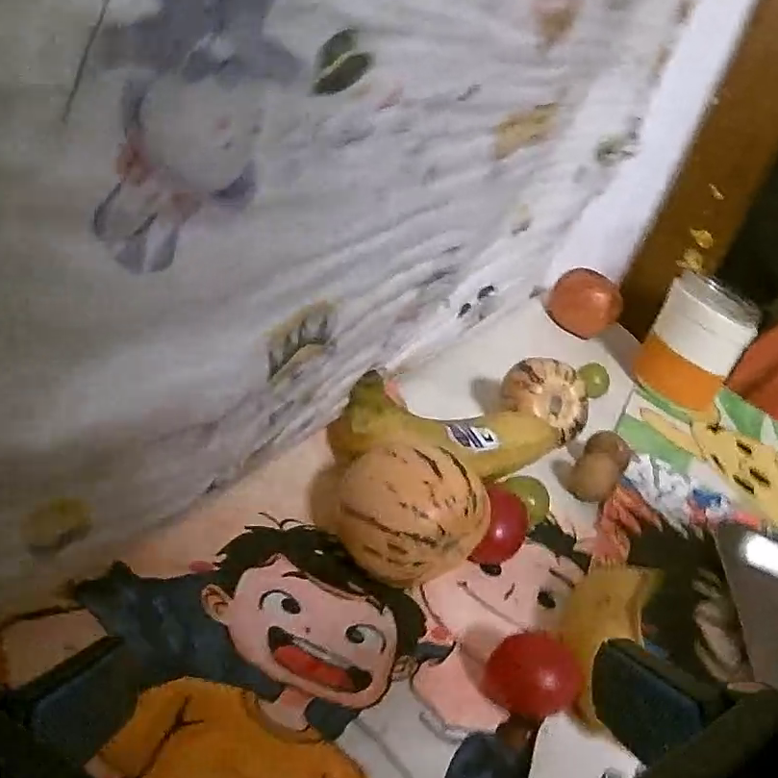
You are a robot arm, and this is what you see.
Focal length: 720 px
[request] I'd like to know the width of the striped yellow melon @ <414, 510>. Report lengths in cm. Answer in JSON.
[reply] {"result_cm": 5.2}
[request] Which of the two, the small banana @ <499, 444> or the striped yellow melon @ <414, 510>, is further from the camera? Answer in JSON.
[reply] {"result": "small banana"}
